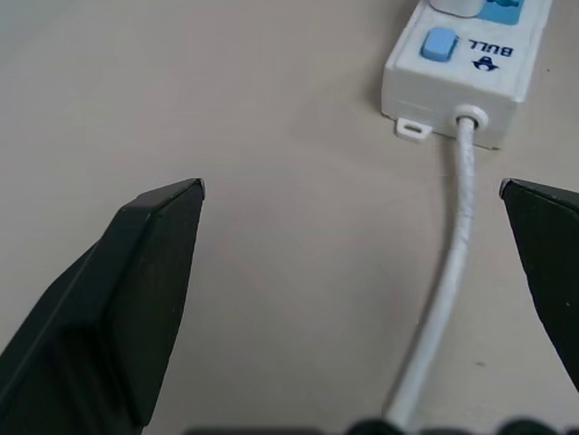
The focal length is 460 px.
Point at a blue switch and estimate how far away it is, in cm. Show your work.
Pixel: (439, 44)
Endpoints: (425, 39), (453, 48)
Size in the image = √((453 - 425)² + (48 - 39)²) = 29 px
True size ≈ 1.2 cm
Distance = focal length · true size / size in the image = 460 · 1.2 / 29 = 19.0 cm
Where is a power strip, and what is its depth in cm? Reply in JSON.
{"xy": [452, 67], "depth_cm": 18.5}
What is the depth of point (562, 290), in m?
0.08
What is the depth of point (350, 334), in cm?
15.7
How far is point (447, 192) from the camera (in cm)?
19.0
